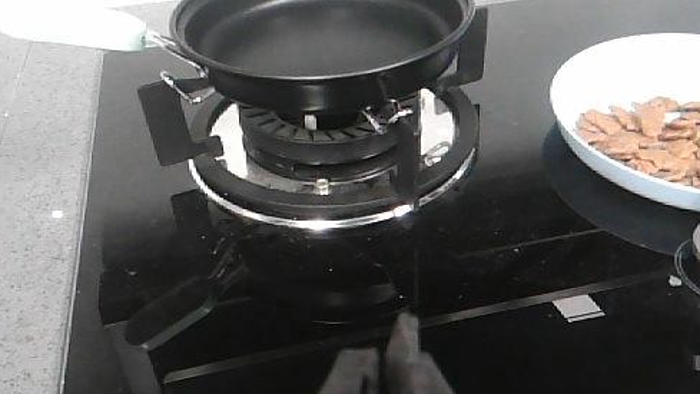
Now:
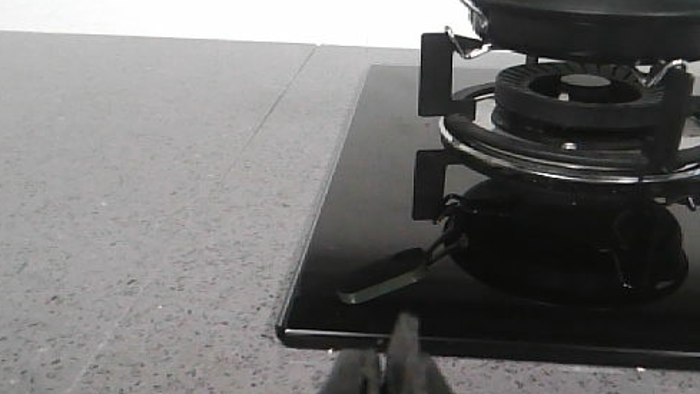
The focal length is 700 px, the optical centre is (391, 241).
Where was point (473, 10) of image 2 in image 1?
[189, 56]
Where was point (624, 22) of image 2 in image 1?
[345, 80]
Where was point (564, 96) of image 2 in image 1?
[309, 125]
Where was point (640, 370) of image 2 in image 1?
out of view
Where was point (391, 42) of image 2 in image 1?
out of view
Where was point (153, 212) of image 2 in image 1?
out of view
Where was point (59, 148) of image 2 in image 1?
out of view
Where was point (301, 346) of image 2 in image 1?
out of view
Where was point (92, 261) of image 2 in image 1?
out of view
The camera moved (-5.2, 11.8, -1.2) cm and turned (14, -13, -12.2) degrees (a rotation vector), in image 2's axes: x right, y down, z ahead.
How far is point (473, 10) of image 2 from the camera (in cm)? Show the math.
Same point in image 1: (189, 56)
Lens distortion: small
With the camera's turn undone = (189, 56) rotated by (-14, 13, 12.2) degrees = (380, 214)
Shift in y = 214 - 10 = 204 px
Pixels from centre = 214 - 241 = -27 px
Depth = (focal length * move down - pixels from centre * move ahead) / shift = (700 * 11.8 - (-27) * (-1.2)) / 204 = (8260 - 32.4) / 204 = 8227.6 / 204 = 40.3 cm
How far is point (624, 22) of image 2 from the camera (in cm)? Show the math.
Same point in image 1: (345, 80)
Lens distortion: small
With the camera's turn undone = (345, 80) rotated by (-14, 13, 12.2) degrees = (520, 263)
Shift in y = 263 - 22 = 241 px
Pixels from centre = 263 - 241 = 22 px
Depth = (focal length * move down - pixels from centre * move ahead) / shift = (700 * 11.8 - 22 * (-1.2)) / 241 = (8260 - (-26.4)) / 241 = 8286.4 / 241 = 34.4 cm
